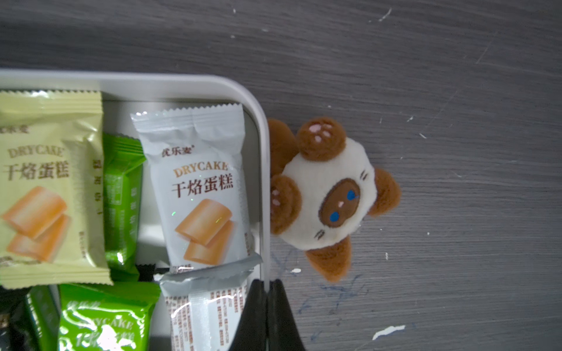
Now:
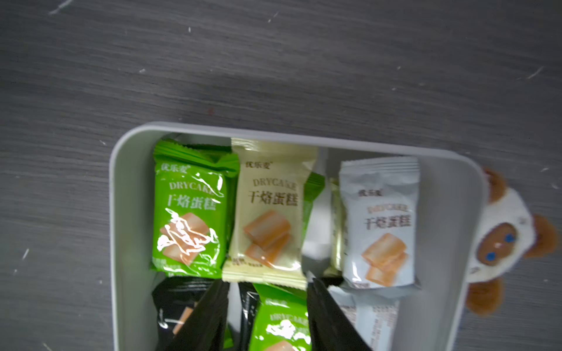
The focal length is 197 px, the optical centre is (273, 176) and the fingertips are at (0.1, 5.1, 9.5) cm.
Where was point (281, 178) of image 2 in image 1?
[47, 143]
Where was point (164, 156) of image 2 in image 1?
out of view
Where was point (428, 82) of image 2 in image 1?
[272, 27]
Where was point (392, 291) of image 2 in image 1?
[228, 270]
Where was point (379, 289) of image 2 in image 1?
[208, 270]
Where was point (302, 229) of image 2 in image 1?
[100, 208]
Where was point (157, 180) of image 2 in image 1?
out of view
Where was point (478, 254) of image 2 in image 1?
[321, 215]
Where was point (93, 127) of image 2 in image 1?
out of view
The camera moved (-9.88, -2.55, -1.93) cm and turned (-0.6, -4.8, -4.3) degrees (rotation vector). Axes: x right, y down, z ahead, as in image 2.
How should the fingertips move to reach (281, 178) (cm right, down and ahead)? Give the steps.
Same point in image 1: (47, 143)
Lens distortion: small
Corrected for the turn = (47, 143) rotated by (0.6, 4.8, 4.3) degrees = (84, 129)
Shift in x = 84 - 281 = -197 px
Pixels from centre = 84 - 273 = -189 px
Depth = (focal length * move right - pixels from centre * move ahead) / shift = (197 * (-9.88) - (-189) * (-1.93)) / (-197) = (-1946.36 - 364.77) / (-197) = -2311.13 / (-197) = 11.7 cm
Right of the camera = (x - centre x) * depth / focal length = (281 - 273) * 11.7 / 197 = 0.5 cm
Down from the camera = (y - centre y) * depth / focal length = (178 - 176) * 11.7 / 197 = 0.1 cm
From the fingertips = (right, down, depth) - fingertips = (0.5, 0.1, 11.7) - (0.1, 5.1, 9.5) = (0.4, -5.0, 2.2) cm
Would closing now pinch that exact spot? no
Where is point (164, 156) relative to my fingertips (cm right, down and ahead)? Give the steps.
Same point in image 1: out of view, so can't triangulate
Depth by eye: about 11.3 cm
Right of the camera = (x - centre x) * depth / focal length = (164 - 273) * 11.3 / 197 = -6.3 cm
Down from the camera = (y - centre y) * depth / focal length = (156 - 176) * 11.3 / 197 = -1.1 cm
From the fingertips = (right, down, depth) - fingertips = (-6.3, -1.1, 11.3) - (0.1, 5.1, 9.5) = (-6.4, -6.2, 1.8) cm
Would closing now pinch that exact spot? no
